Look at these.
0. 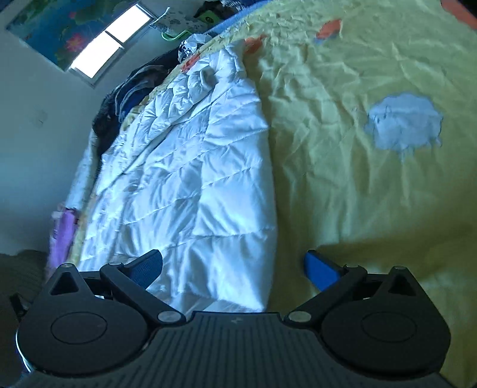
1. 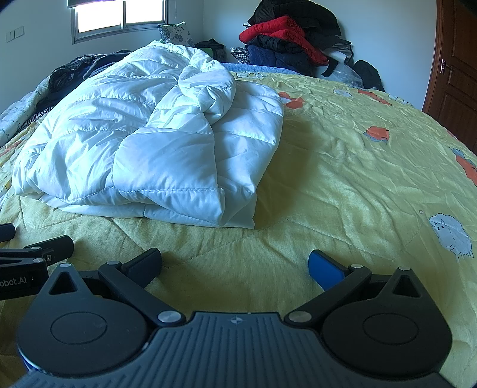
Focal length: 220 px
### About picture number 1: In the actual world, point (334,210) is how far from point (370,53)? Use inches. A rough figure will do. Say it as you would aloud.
eighty-two inches

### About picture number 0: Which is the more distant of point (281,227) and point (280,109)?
point (280,109)

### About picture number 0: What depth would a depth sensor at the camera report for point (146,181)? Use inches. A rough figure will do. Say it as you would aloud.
thirteen inches

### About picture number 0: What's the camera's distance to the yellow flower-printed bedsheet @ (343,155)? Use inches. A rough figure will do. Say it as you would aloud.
six inches

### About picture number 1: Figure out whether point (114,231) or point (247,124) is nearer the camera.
point (114,231)

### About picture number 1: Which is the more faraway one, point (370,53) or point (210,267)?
point (370,53)

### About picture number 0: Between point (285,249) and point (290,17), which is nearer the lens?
point (285,249)

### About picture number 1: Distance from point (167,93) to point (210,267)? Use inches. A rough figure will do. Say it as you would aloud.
six inches

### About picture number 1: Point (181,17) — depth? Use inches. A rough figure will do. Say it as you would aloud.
seventy-four inches

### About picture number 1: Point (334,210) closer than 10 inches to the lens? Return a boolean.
true

